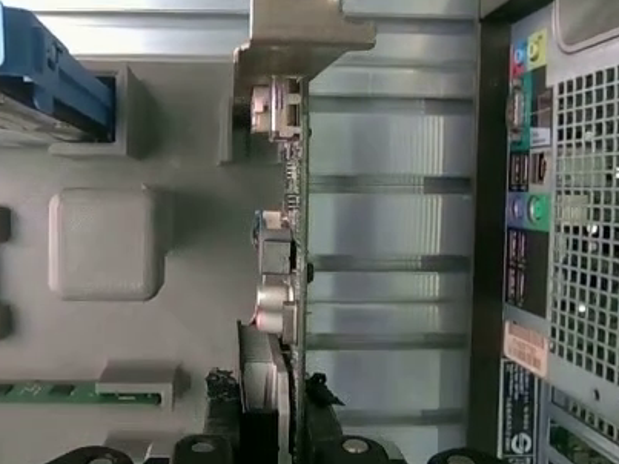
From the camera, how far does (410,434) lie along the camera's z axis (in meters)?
0.314

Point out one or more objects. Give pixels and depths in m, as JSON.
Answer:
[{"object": "silver bracket", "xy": [294, 22], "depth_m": 0.111}]

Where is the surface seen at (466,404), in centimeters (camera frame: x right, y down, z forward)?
(7.6, 8.5, 31.1)

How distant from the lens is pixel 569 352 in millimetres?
246

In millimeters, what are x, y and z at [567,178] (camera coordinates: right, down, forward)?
(99, -21, 245)

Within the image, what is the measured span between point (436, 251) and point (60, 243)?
206 mm

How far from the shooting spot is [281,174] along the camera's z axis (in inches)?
11.42

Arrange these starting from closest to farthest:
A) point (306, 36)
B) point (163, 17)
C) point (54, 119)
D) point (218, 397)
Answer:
point (306, 36) → point (218, 397) → point (54, 119) → point (163, 17)

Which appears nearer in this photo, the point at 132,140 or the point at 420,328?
the point at 132,140

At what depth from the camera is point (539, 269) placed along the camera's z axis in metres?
0.265

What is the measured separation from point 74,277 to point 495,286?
21.1 centimetres

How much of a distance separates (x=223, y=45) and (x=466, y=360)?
19.5 centimetres

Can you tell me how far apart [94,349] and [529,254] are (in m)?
0.203

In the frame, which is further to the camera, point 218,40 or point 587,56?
point 218,40

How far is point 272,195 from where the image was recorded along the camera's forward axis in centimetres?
29.0

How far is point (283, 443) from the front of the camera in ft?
0.424

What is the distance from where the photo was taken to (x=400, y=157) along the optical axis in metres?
0.303

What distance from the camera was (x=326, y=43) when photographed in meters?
0.112
